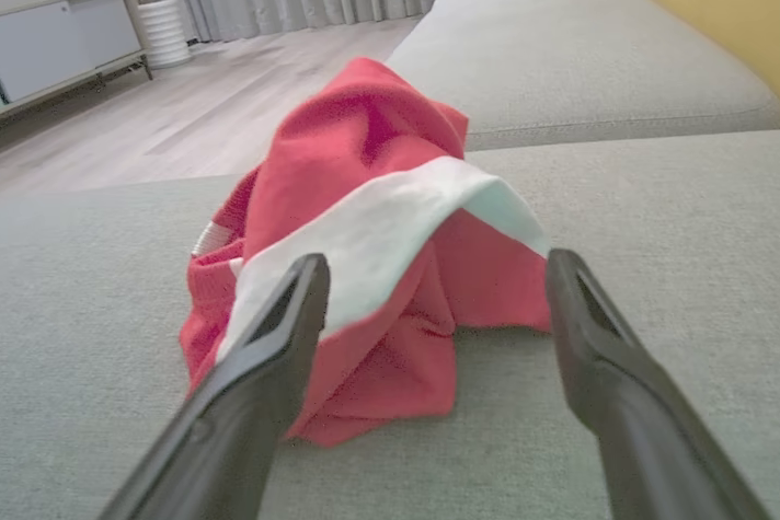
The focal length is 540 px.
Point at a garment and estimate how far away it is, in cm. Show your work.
Position in the image: (374, 148)
Opposite edges: (256, 167), (452, 404)
Size in the image = √((452 − 256)² + (404 − 167)²) = 308 px
Physical size ≈ 11.4 cm
Distance = focal length × physical size / size in the image = 540 × 11.4 / 308 = 20.0 cm
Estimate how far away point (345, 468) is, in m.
0.201
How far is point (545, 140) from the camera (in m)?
0.622
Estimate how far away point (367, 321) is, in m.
0.170
